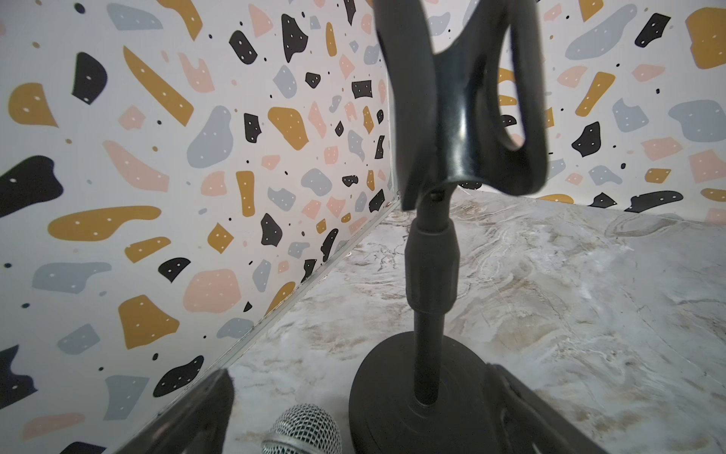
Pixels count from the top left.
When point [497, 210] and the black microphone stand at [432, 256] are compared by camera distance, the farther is point [497, 210].
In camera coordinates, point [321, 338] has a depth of 25 cm.
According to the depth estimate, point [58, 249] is 19 cm from the camera.
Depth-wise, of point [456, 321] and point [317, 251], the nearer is point [456, 321].
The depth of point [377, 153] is 49 cm.
